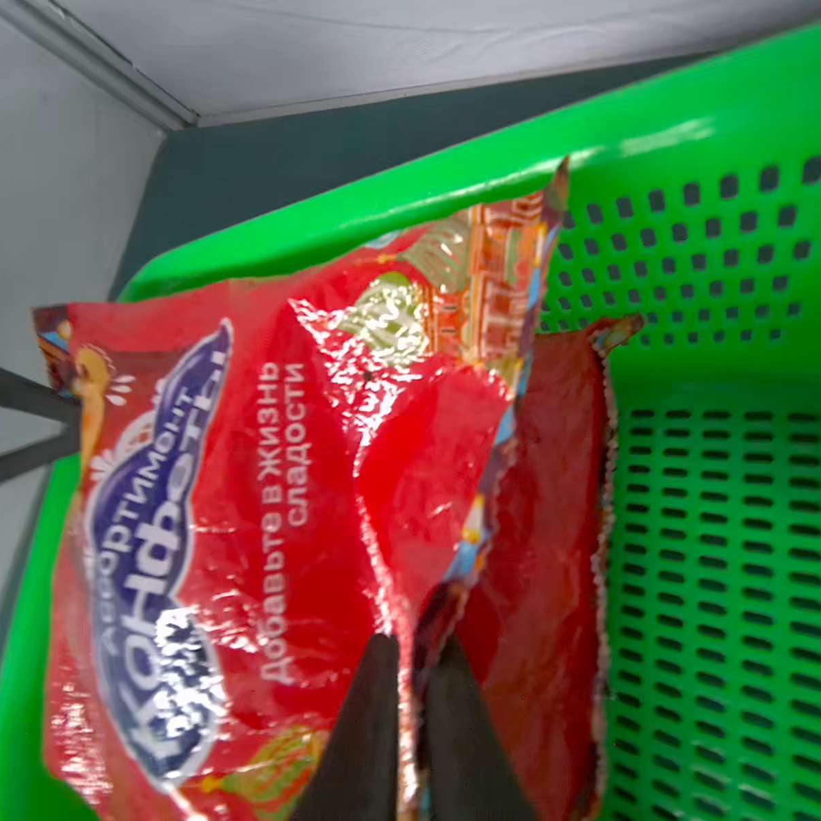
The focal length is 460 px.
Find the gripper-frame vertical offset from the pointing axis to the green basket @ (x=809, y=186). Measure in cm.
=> Move the gripper 8.2 centimeters up.
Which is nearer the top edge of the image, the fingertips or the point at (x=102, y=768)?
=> The fingertips are nearer the top of the image than the point at (x=102, y=768).
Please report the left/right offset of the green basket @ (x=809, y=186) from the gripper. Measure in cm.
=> Around 9.4 centimeters right.
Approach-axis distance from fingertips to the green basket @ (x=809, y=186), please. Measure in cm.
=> Roughly 5.8 centimeters ahead of the tips.
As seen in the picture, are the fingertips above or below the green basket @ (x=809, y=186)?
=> The fingertips appear below the green basket @ (x=809, y=186) in the picture.
